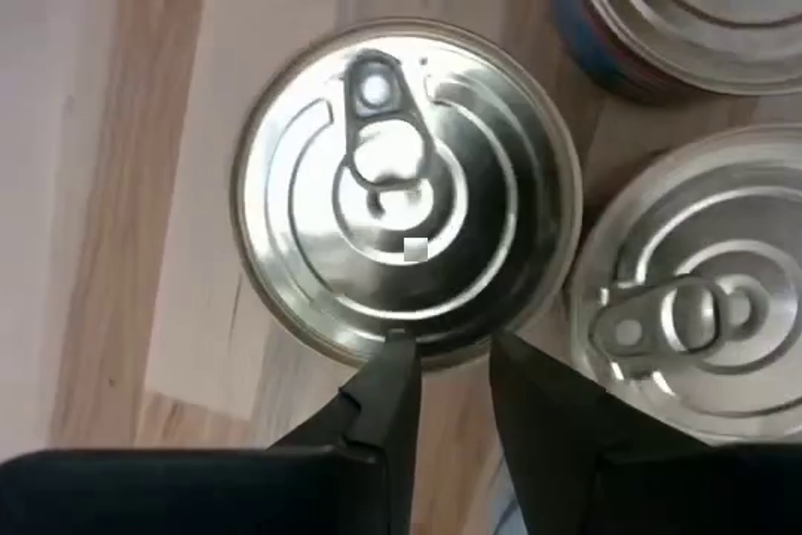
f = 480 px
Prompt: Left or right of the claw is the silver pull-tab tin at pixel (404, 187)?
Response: Left, judging by the image.

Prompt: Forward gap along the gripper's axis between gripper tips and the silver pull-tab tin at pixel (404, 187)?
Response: 32 mm more.

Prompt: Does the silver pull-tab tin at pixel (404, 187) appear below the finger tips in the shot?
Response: No.

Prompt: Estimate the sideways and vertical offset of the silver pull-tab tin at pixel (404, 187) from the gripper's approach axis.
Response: The gripper should go 11 mm to the left and 33 mm up.

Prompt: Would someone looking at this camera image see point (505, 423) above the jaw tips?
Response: No.

